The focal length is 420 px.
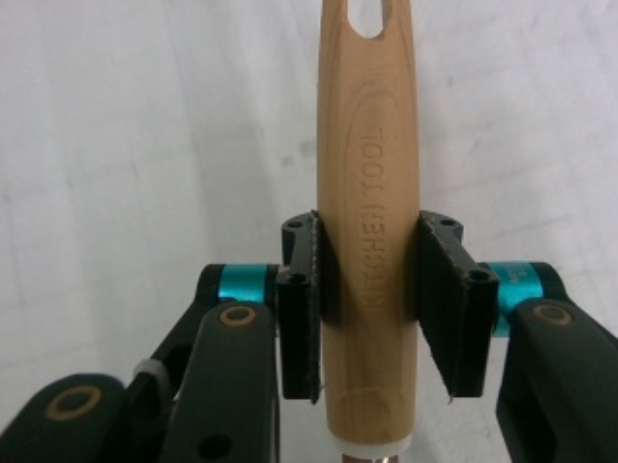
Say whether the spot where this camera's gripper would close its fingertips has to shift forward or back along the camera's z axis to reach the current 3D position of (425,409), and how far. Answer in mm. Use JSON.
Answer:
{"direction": "forward", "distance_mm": 21}

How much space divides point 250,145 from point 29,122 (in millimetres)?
83

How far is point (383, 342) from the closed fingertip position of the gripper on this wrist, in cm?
3.4

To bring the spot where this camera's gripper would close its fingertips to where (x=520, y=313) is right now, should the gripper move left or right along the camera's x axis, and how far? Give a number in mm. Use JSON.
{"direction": "right", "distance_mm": 21}

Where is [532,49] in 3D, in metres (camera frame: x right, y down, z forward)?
(0.082, -0.067, 0.150)

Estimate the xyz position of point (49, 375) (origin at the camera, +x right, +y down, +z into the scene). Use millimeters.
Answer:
(-87, 48, 143)

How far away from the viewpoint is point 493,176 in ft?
0.47

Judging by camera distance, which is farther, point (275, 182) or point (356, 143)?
point (275, 182)

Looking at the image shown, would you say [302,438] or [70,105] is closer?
[302,438]

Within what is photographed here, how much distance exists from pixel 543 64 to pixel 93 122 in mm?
166

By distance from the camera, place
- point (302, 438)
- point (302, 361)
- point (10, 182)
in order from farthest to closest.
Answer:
point (10, 182), point (302, 438), point (302, 361)

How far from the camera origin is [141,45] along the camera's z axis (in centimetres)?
16.0

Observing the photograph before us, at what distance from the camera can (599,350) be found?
5.6 cm

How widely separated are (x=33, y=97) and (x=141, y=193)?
58 mm

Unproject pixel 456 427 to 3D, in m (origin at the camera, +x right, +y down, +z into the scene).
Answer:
(0.047, 0.063, 0.132)

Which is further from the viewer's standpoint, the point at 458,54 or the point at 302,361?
the point at 458,54

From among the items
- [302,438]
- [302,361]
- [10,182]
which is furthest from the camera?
[10,182]

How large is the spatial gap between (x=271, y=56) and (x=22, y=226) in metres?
0.11

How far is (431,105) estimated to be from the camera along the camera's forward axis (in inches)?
5.86

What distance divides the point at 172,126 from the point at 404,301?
11.1cm

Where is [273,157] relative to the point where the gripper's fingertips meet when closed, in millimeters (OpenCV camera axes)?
(-25, -33, 38)

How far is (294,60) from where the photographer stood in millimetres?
155

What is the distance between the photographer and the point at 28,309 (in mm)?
147

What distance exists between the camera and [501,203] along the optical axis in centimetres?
14.2

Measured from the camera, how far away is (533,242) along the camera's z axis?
139 mm

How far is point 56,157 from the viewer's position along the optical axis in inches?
6.12

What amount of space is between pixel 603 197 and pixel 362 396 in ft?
0.38
